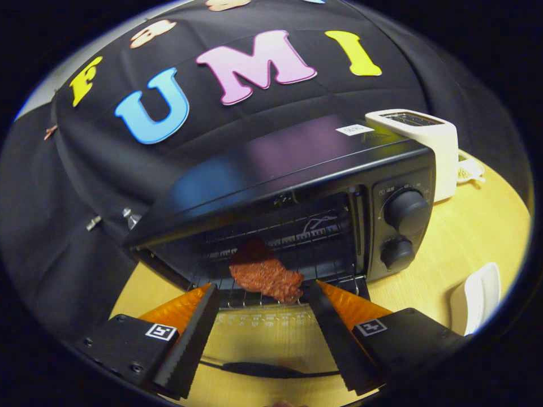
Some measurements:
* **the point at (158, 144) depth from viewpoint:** 23.3 inches
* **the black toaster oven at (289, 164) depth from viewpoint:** 5.7 inches
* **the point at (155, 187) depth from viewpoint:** 26.4 inches
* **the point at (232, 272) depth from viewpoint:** 8.1 inches
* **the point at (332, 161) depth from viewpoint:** 4.7 inches
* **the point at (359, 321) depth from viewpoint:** 2.8 inches
